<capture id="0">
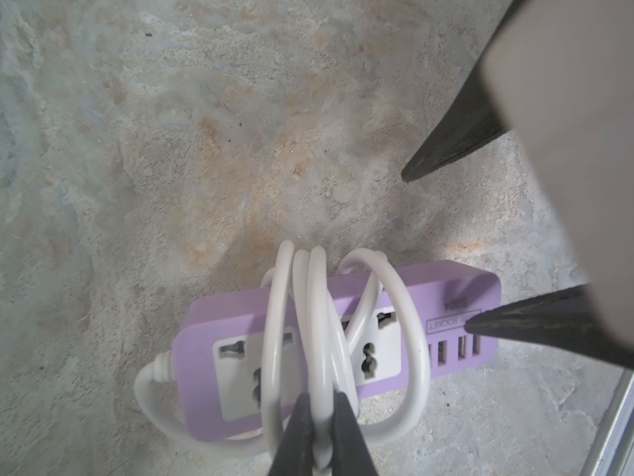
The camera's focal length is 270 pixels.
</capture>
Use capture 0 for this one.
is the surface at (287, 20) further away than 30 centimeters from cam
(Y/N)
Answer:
N.
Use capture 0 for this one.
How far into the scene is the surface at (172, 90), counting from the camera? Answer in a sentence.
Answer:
From where the picture was taken, the surface at (172, 90) is about 17 centimeters away.
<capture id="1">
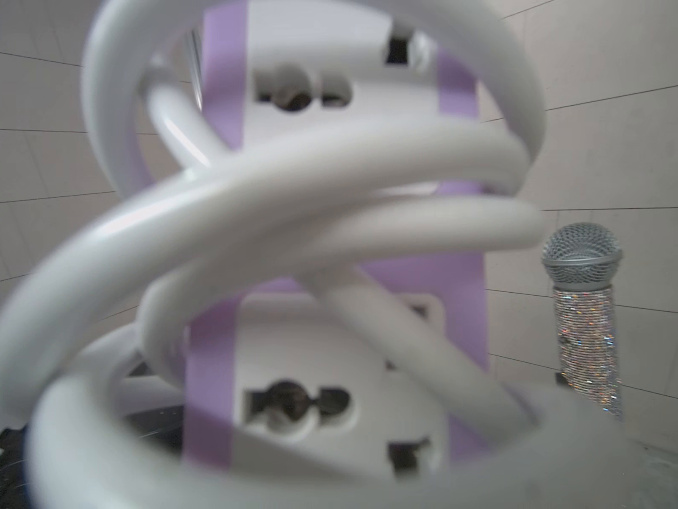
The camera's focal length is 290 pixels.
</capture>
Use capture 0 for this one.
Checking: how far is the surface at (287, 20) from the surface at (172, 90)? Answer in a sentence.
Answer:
The distance from the surface at (287, 20) to the surface at (172, 90) is 9 centimeters.
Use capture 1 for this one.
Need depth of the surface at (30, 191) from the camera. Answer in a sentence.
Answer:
The estimated depth of the surface at (30, 191) from the camera is 56 centimeters.
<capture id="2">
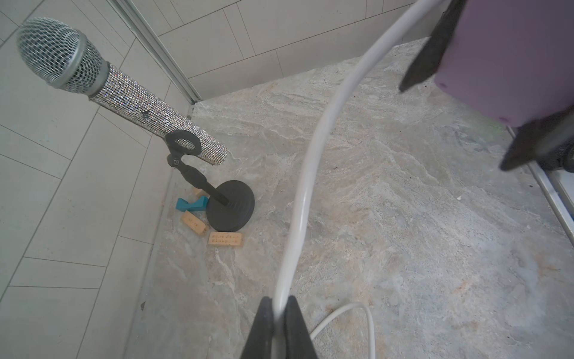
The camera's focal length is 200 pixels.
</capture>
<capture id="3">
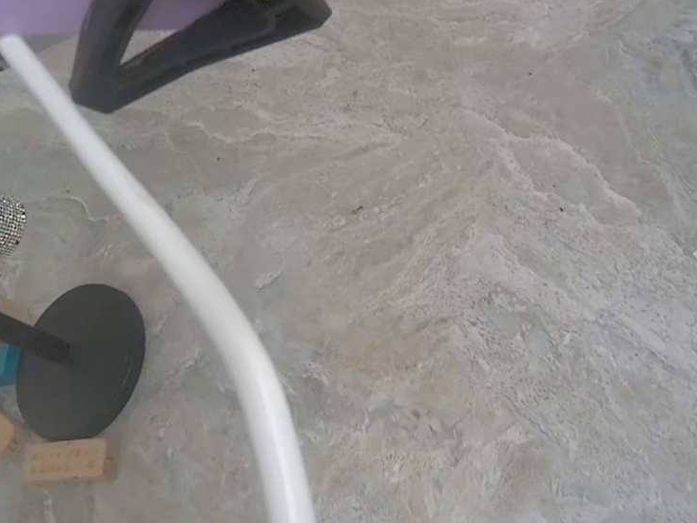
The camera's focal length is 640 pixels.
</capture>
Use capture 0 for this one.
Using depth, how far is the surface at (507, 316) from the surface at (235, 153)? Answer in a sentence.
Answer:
A straight line from the surface at (507, 316) to the surface at (235, 153) would be 16 centimeters long.
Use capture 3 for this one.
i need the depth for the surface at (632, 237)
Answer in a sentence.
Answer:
Measured from the camera, the surface at (632, 237) is 37 centimeters away.
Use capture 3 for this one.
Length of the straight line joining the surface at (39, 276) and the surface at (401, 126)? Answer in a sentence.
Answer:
A straight line from the surface at (39, 276) to the surface at (401, 126) would be 33 centimeters long.
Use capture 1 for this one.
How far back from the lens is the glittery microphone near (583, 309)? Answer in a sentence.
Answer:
The distance between the camera and the glittery microphone near (583, 309) comes out to 24 centimeters.
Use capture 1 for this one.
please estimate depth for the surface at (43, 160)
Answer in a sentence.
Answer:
From where the picture was taken, the surface at (43, 160) is about 57 centimeters away.
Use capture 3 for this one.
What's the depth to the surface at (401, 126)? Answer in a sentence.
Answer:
The surface at (401, 126) appears at a camera distance of 46 centimeters.
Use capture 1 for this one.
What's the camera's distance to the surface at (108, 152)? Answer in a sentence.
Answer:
The surface at (108, 152) sits 6 centimeters from the camera.
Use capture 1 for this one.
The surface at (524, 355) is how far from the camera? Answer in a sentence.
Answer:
From where the picture was taken, the surface at (524, 355) is about 51 centimeters away.
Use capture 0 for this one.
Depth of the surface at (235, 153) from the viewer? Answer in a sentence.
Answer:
The scene depth at the surface at (235, 153) is 17 centimeters.
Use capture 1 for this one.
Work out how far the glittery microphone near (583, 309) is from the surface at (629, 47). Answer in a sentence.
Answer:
The estimated distance from the surface at (629, 47) to the glittery microphone near (583, 309) is 34 centimeters.
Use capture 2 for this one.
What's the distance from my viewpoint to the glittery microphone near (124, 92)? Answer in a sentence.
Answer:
The glittery microphone near (124, 92) is at a depth of 20 centimeters.
